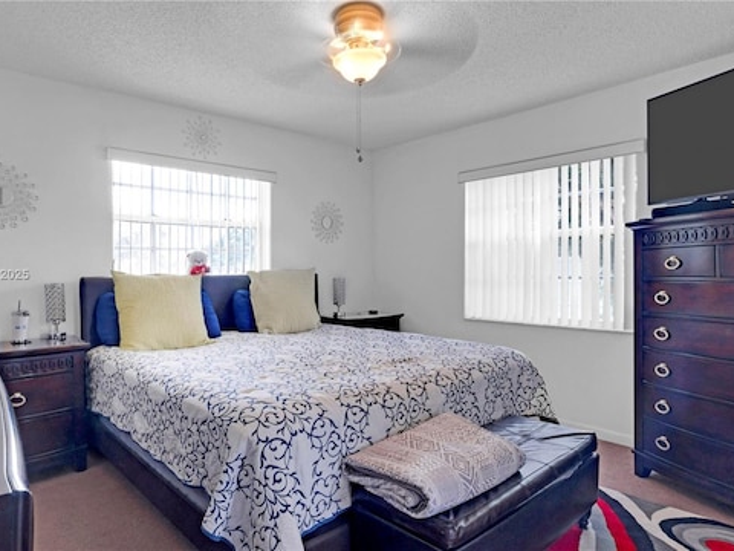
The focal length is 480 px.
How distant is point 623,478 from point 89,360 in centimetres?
329

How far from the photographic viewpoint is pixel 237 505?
1569mm

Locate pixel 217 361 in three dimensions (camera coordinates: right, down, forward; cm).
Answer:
(-79, 46, 245)

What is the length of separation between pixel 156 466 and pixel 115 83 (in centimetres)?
252

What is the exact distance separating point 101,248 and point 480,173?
10.3ft

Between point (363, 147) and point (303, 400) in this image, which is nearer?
point (303, 400)

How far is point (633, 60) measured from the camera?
10.1ft

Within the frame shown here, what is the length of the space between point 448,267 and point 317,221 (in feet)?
4.36

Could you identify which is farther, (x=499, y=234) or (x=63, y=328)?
(x=499, y=234)

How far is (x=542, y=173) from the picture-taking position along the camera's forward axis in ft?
13.0

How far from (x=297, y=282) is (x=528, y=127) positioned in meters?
2.25

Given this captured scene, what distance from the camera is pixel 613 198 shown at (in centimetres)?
358

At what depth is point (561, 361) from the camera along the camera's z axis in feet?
12.7

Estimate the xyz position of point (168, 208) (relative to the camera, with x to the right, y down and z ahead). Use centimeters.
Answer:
(-159, -53, 367)

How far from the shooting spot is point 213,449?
1.68 m

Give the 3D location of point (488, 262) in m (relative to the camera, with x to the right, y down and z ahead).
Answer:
(1.05, -0.11, 4.28)

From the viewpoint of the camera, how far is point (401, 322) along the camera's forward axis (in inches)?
193

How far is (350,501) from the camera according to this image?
1.74 metres

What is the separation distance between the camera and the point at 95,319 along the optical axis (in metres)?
3.02

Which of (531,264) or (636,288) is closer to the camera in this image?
(636,288)

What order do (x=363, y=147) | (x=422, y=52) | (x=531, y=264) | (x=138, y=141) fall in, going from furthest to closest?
(x=363, y=147), (x=531, y=264), (x=138, y=141), (x=422, y=52)

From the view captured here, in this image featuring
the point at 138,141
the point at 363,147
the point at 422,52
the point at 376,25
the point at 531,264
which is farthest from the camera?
the point at 363,147

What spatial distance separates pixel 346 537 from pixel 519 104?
131 inches
